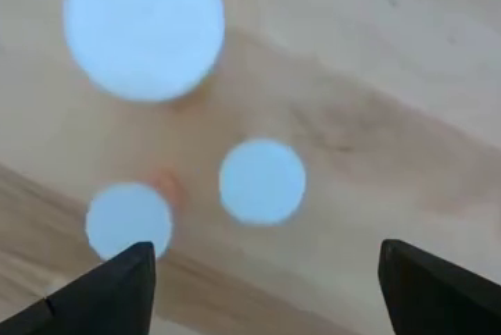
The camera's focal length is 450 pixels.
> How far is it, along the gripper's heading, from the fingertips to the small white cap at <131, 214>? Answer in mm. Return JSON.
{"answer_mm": 31}
